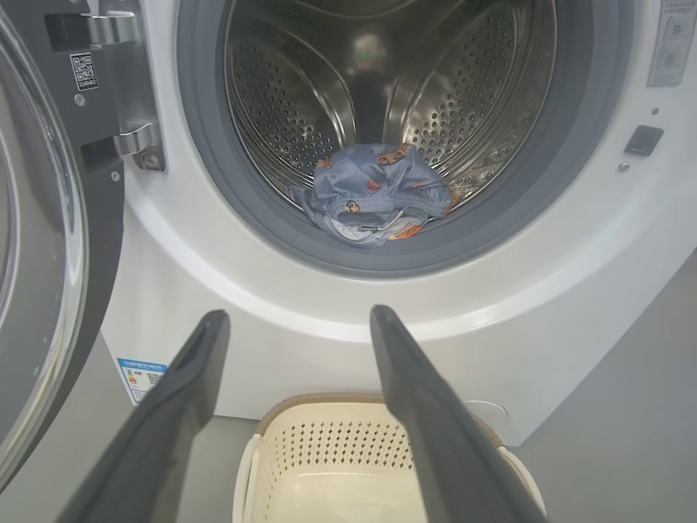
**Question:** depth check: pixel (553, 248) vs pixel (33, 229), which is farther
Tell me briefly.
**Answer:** Farther: pixel (553, 248)

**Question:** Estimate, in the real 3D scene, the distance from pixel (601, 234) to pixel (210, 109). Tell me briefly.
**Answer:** Somewhere around 34.6 centimeters.

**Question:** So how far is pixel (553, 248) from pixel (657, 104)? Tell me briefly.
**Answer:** Just about 13.1 centimeters.

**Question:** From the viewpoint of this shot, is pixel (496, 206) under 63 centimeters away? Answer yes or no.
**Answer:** Yes

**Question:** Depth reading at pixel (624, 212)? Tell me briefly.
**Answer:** 31.6 centimeters.

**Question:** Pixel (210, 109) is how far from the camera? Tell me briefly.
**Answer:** Roughly 25.9 centimeters from the viewpoint.

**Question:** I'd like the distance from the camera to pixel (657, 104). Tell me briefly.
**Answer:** Depth: 26.8 centimeters.

